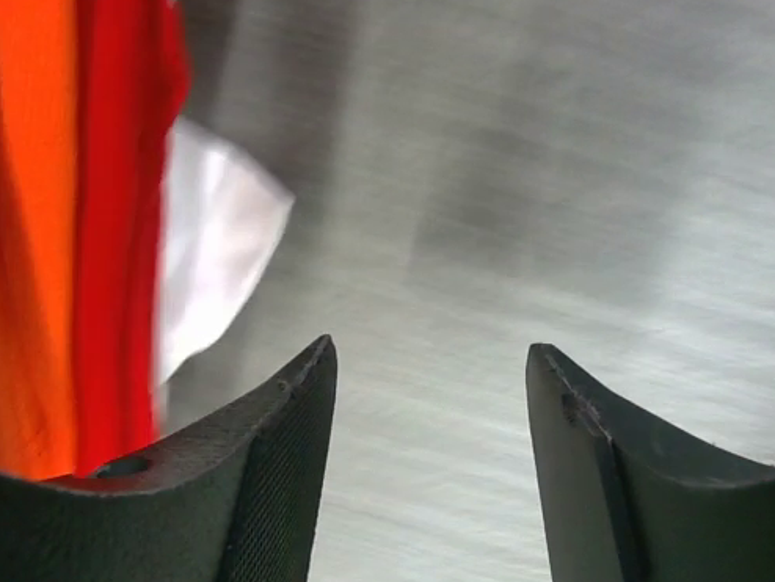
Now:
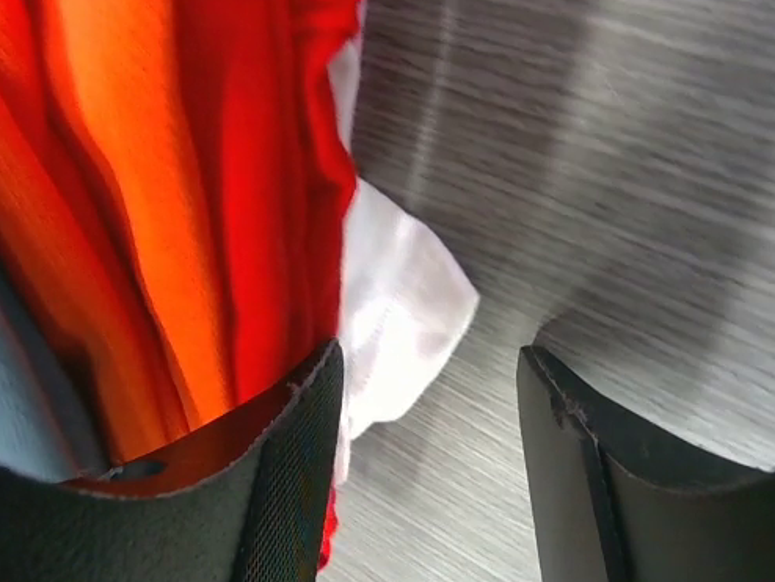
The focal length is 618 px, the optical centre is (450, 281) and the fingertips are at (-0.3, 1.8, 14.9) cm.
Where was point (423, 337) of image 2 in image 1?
[233, 255]
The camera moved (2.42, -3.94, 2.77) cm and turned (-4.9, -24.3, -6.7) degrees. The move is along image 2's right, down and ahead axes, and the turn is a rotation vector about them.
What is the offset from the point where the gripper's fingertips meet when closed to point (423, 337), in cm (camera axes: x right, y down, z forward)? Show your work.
Same point in image 1: (233, 255)
Lens distortion: small
Corrected for the turn = (233, 255) rotated by (4.9, 24.3, 6.7) degrees = (510, 195)
Shift in y = 195 - 337 = -142 px
Pixels from centre = 195 - 281 = -86 px
Depth = (focal length * move down - pixels from centre * move ahead) / shift = (618 * (-3.94) - (-86) * 2.77) / (-142) = (-2434.92 - (-238.22)) / (-142) = -2196.7 / (-142) = 15.5 cm
Right of the camera = (x - centre x) * depth / focal length = (423 - 450) * 15.5 / 618 = -0.7 cm
Down from the camera = (y - centre y) * depth / focal length = (337 - 281) * 15.5 / 618 = 1.4 cm
Offset = (right, down, depth) - fingertips = (-0.7, 1.4, 15.5) - (-0.3, 1.8, 14.9) = (-0.4, -0.4, 0.6) cm
Between the fingers? maybe
